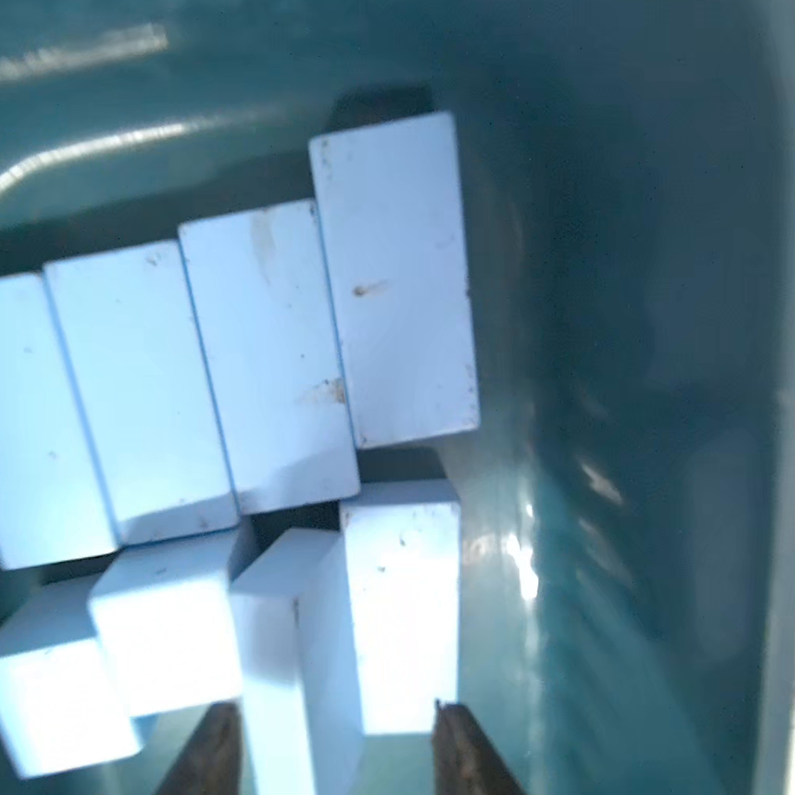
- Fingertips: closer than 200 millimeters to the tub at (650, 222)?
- Yes
